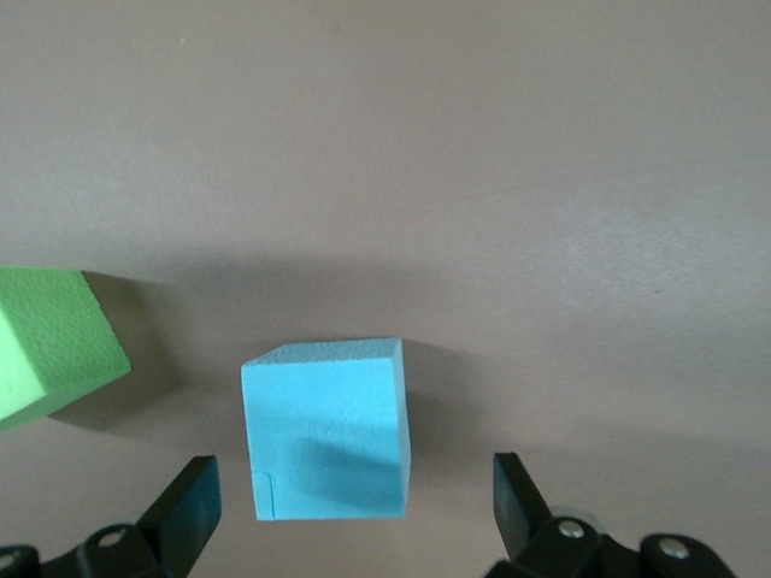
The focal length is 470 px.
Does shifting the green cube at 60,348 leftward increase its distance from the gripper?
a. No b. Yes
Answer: b.
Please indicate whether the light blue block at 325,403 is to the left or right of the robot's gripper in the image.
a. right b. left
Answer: b.
